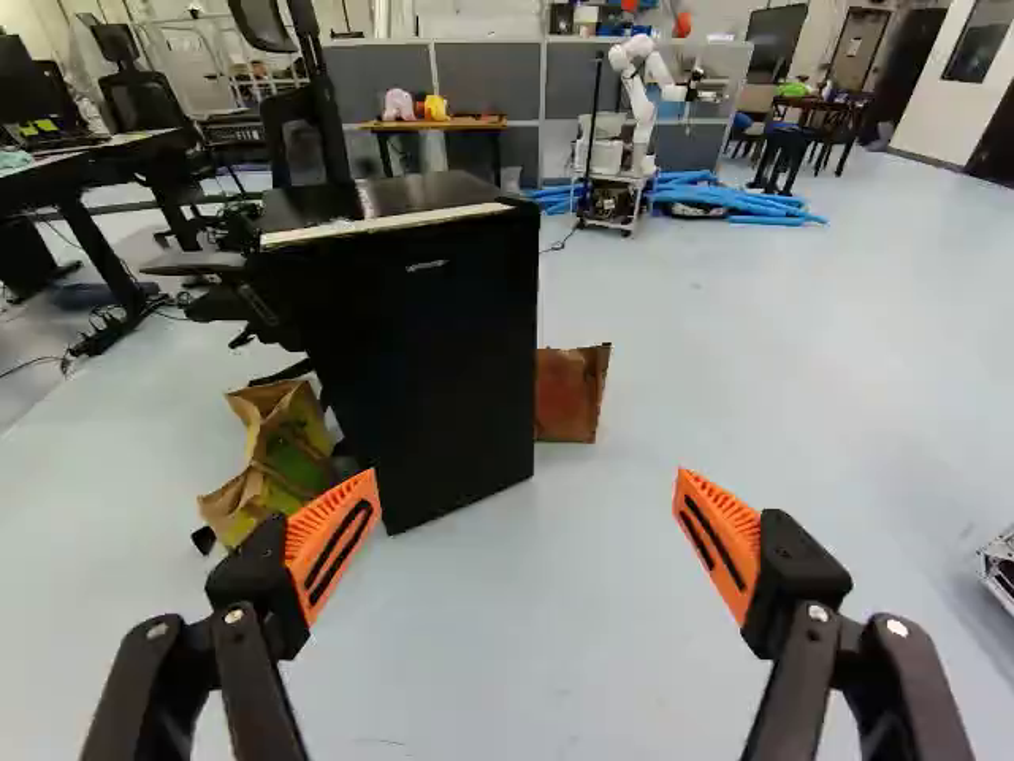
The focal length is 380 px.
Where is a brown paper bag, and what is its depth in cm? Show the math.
Location: (572, 373)
Endpoints: (570, 442), (574, 350)
Apparent span = √((574 - 570)² + (442 - 350)²) = 92 px
Physical span ≈ 31.9 cm
Depth = focal length · physical span / apparent span = 380 · 31.9 / 92 = 131.8 cm
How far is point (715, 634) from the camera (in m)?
0.87
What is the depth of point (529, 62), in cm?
276.5
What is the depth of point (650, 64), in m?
2.32
